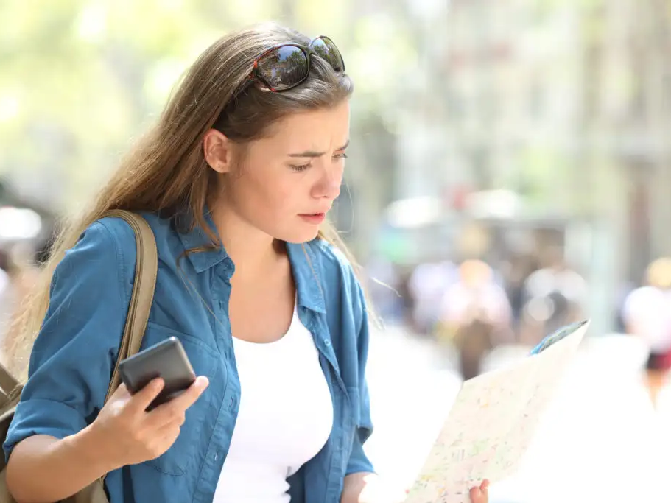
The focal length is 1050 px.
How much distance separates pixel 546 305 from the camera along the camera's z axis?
14.3m

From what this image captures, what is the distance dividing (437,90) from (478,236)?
26.5 ft

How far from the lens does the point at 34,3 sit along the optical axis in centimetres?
1319

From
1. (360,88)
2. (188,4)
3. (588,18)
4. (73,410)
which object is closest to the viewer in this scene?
(73,410)

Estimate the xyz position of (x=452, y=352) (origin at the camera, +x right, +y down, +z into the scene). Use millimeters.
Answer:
(1527, 1316, 13697)

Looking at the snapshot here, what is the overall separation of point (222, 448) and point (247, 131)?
0.59 m

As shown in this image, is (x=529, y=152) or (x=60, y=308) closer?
(x=60, y=308)

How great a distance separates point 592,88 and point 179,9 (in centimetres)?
1441

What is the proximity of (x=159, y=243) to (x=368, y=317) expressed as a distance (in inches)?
23.8

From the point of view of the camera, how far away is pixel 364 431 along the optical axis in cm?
222

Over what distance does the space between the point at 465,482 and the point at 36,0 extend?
41.0 ft

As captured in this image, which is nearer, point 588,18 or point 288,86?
point 288,86

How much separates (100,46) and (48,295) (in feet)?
41.0

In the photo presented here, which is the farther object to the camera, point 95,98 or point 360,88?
point 360,88

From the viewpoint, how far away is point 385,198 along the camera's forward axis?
3140 cm

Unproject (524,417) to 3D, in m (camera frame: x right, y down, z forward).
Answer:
(0.37, 0.32, 2.04)

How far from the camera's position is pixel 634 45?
24.5 m

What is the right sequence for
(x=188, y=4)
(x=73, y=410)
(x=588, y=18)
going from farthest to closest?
1. (x=588, y=18)
2. (x=188, y=4)
3. (x=73, y=410)

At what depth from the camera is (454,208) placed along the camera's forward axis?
25302 mm

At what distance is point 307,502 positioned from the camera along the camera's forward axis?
2.07 metres

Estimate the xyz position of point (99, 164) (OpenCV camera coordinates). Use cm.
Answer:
(-415, -153, 1852)

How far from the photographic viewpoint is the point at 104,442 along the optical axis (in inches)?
62.5

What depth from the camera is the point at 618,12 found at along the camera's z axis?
24.6 meters
